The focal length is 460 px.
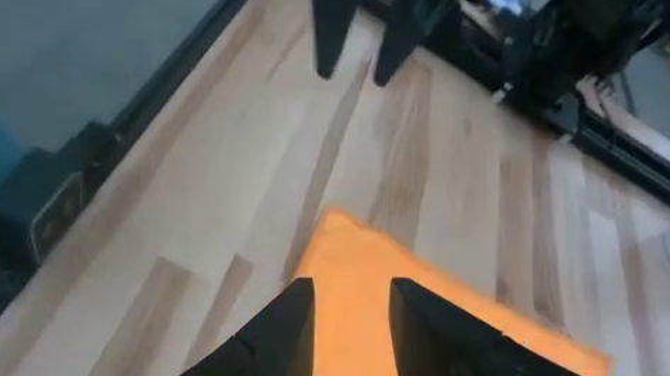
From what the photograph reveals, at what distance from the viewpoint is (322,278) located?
1.103 feet

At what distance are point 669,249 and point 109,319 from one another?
661 millimetres

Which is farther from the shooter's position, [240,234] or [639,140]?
[639,140]

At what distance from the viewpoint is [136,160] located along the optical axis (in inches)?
12.39

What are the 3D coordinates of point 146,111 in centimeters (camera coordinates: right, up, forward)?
(-14.1, 5.7, 33.9)

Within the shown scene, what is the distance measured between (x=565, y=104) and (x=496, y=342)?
648 mm

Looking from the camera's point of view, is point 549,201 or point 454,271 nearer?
point 454,271

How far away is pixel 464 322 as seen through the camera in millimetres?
80

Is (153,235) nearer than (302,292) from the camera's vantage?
No

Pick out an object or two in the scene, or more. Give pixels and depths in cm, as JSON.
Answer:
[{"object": "towel", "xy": [357, 312], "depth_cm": 33.4}]

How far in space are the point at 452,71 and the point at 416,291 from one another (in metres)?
0.548

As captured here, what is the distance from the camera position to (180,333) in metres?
0.266

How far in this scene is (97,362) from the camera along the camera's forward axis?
236 millimetres

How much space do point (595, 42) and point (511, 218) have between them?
22.5 centimetres

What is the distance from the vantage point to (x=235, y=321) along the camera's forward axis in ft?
0.941

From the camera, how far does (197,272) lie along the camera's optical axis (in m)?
0.292

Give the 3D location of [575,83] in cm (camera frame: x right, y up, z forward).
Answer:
(29.0, 12.6, 58.5)

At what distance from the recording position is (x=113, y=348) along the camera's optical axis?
24.4 centimetres
